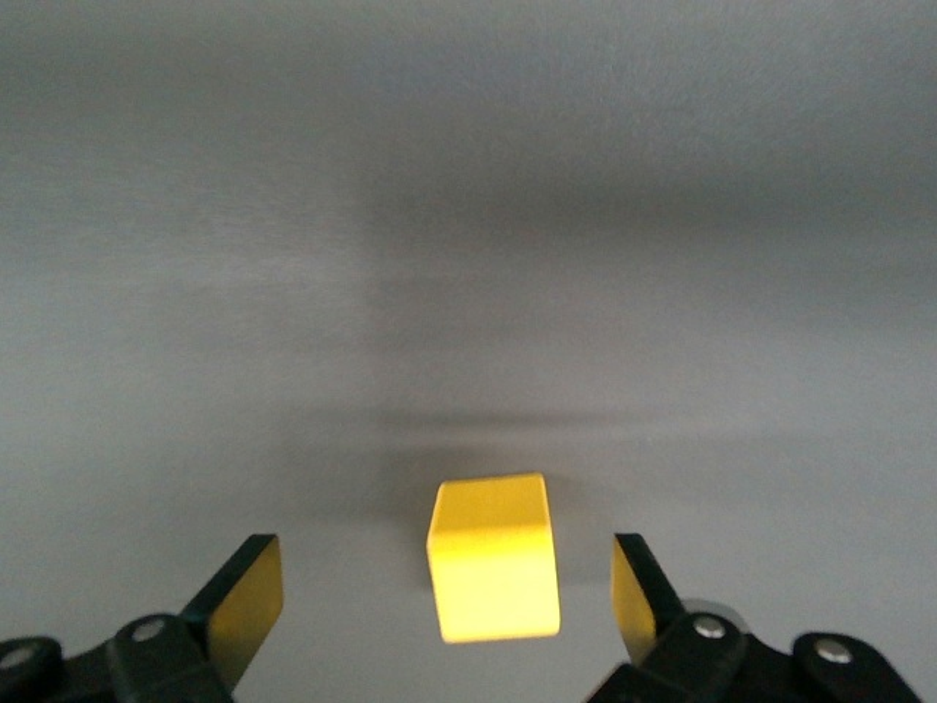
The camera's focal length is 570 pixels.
Width across the block seen at [495, 577], please. Roughly is fine. Don't use digits.
five centimetres
